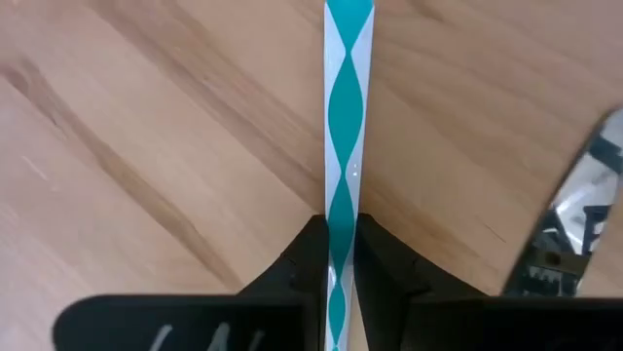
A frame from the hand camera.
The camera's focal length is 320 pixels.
1. How much distance separates the camera from the teal-and-white patterned handle at (347, 175)?
About 0.088 m.
2. How much distance separates the camera from the spot at pixel (368, 156)?
About 0.088 m.
3. How much distance separates the camera from the spot at pixel (394, 277)?
About 0.065 m.
